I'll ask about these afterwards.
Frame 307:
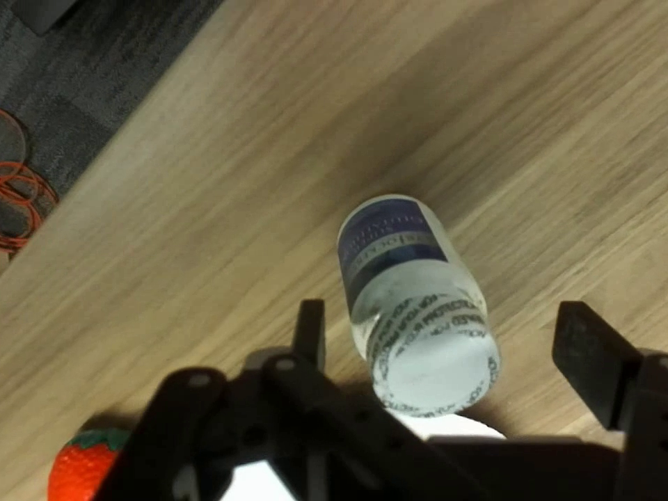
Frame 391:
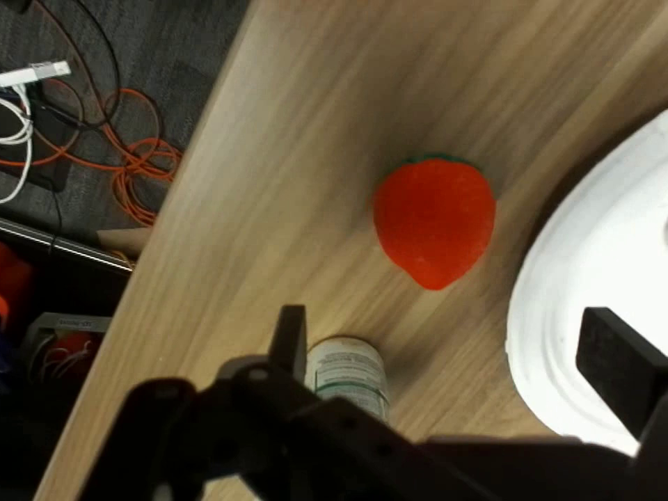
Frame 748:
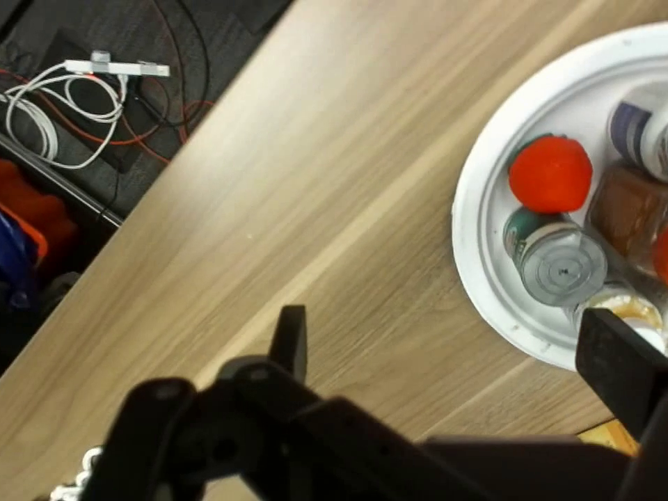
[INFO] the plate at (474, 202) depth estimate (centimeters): 32
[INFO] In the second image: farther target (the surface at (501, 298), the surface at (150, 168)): surface at (150, 168)
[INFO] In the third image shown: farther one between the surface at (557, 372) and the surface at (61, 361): surface at (61, 361)
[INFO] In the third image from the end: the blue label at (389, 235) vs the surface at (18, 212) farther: surface at (18, 212)
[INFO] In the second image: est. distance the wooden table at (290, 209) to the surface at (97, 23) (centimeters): 119
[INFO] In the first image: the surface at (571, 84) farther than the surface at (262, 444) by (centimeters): 8
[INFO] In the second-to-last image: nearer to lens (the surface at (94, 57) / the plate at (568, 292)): plate at (568, 292)
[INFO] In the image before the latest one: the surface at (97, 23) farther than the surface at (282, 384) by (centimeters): 106
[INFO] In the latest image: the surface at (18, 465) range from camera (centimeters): 49
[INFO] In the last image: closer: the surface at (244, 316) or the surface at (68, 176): surface at (244, 316)
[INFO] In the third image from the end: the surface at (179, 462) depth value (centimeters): 9
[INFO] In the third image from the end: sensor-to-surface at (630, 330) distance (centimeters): 27
